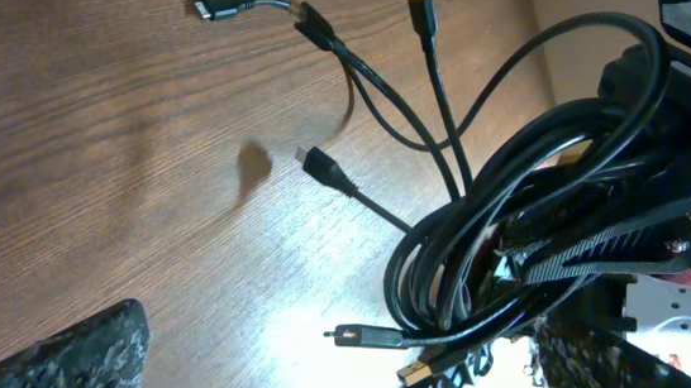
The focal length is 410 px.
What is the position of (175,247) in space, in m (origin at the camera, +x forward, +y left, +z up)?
(0.248, 0.102, -0.032)

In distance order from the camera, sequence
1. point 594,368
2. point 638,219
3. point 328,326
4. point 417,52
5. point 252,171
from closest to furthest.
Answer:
point 594,368
point 638,219
point 252,171
point 328,326
point 417,52

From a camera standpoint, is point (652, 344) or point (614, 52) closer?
point (652, 344)

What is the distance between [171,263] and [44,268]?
2.45 inches

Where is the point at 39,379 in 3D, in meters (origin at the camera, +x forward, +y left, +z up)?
(0.063, 0.046, -0.028)

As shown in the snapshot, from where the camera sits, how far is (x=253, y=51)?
0.974 feet

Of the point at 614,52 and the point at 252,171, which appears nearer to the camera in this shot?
the point at 252,171

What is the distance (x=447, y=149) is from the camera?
49.7cm

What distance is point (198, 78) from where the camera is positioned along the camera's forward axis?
0.866 ft

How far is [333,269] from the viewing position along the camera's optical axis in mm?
344

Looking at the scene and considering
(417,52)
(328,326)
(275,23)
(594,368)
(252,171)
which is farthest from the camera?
(417,52)

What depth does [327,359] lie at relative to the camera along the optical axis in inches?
13.16

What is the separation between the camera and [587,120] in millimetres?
137

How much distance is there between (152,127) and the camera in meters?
0.241

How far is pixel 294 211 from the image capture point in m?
0.317

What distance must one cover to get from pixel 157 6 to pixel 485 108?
1.512ft

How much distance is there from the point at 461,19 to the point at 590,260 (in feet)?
1.562

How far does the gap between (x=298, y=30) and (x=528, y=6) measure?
622 mm

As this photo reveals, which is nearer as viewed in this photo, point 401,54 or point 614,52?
point 401,54

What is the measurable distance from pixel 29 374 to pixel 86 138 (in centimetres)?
18.7

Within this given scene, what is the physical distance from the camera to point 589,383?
0.267 ft

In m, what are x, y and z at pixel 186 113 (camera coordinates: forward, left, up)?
(0.257, 0.100, 0.051)

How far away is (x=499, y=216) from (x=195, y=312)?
194 mm
